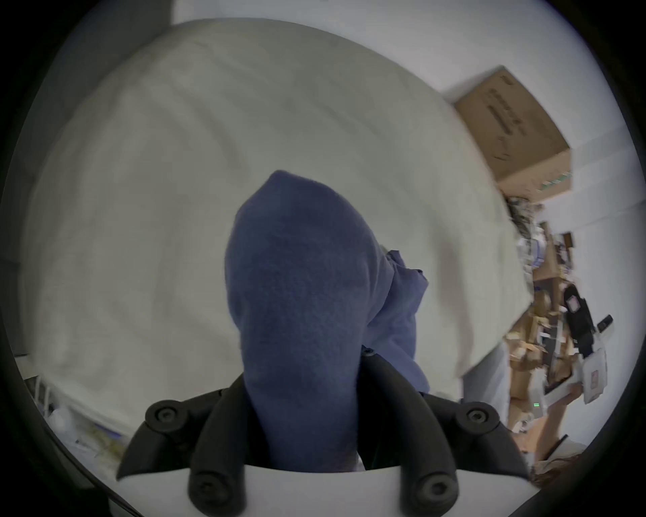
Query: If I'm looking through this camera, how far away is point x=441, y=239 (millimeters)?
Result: That's 287 millimeters.
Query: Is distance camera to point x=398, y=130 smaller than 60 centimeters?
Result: Yes
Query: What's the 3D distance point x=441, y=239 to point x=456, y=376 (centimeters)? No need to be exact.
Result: My estimate is 27 centimeters.
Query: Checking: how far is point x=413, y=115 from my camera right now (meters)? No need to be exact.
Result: I'd estimate 0.37 meters.
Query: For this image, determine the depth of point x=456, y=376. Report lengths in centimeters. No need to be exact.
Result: Roughly 26 centimeters from the viewpoint.
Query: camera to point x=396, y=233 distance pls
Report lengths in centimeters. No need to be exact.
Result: 24 centimeters.
